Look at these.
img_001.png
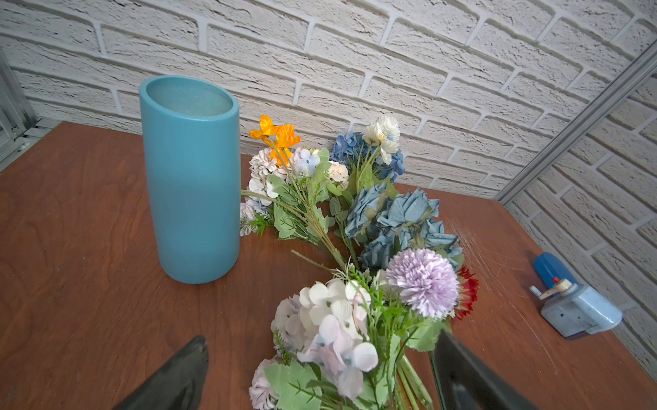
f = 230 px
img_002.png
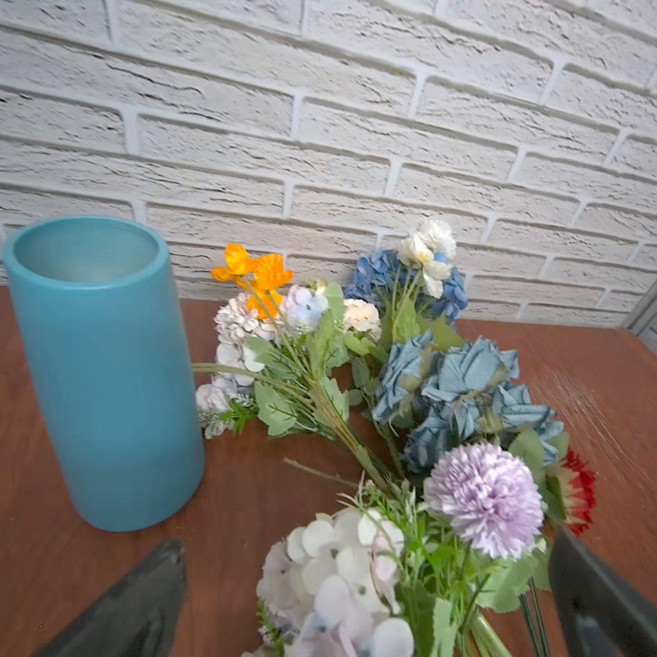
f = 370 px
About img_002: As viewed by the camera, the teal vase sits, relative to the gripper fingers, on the left.
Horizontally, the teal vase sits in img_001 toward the left.
